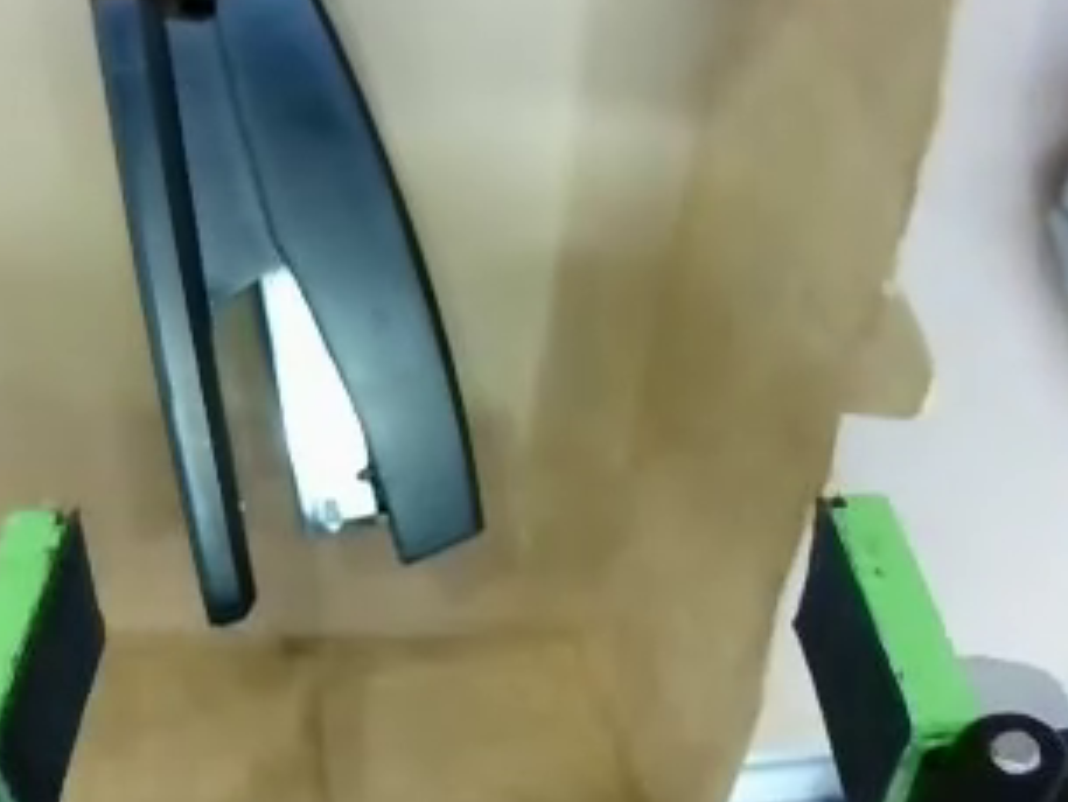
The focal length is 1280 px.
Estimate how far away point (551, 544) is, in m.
0.264
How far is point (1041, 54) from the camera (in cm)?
23.2
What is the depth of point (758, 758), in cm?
30.4
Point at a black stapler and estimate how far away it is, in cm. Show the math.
Pixel: (257, 180)
Endpoints: (141, 289), (412, 232)
Apparent span = √((412 − 141)² + (289 − 232)²) = 277 px
True span ≈ 4.5 cm
Distance from the camera = focal length × true span / apparent span = 1280 × 4.5 / 277 = 20.8 cm
